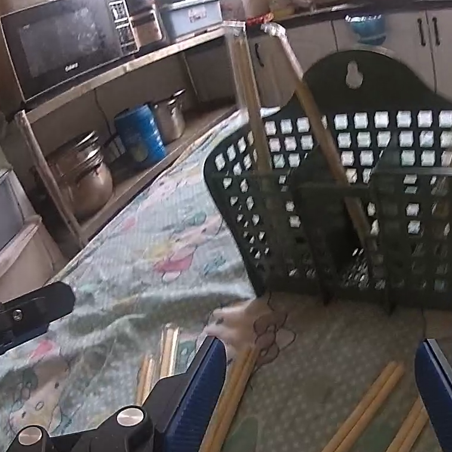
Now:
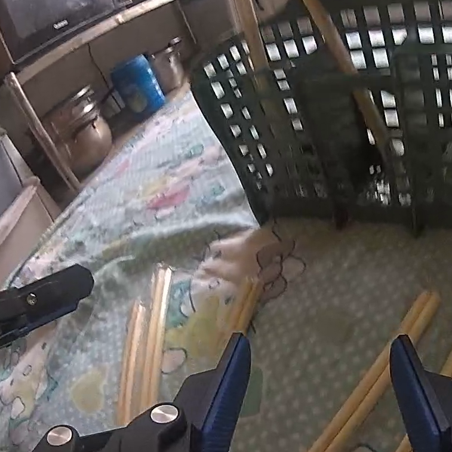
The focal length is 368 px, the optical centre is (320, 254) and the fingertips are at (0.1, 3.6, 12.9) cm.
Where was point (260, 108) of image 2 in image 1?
[263, 203]
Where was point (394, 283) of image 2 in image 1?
[367, 355]
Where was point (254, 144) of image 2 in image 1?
[255, 229]
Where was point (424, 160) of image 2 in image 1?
[396, 256]
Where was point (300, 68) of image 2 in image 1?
[297, 170]
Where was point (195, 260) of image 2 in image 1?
[200, 324]
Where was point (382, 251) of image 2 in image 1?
[359, 327]
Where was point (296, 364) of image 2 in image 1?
[286, 417]
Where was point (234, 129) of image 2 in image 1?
[239, 216]
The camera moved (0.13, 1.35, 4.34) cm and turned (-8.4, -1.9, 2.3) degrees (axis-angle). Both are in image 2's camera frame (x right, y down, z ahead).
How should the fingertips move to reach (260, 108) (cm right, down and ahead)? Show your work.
In image 1: (263, 203)
Lens distortion: too large to triangulate
Depth ~ 18.6 cm
Right of the camera ~ -3.2 cm
Down from the camera ~ -7.9 cm
From the fingertips = (right, down, depth) - fingertips = (-3.2, -7.9, 18.6) - (0.1, 3.6, 12.9) = (-3.3, -11.5, 5.7) cm
Would the fingertips close on that exact spot? no
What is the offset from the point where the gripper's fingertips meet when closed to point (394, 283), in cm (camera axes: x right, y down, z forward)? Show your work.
In image 1: (367, 355)
Lens distortion: too large to triangulate
Depth ~ 18.8 cm
Right of the camera = (x - centre x) * depth / focal length = (394 - 320) * 18.8 / 368 = 3.8 cm
Down from the camera = (y - centre y) * depth / focal length = (283 - 254) * 18.8 / 368 = 1.5 cm
From the fingertips = (right, down, depth) - fingertips = (3.8, 1.5, 18.8) - (0.1, 3.6, 12.9) = (3.7, -2.1, 5.9) cm
Would the fingertips close on that exact spot? no
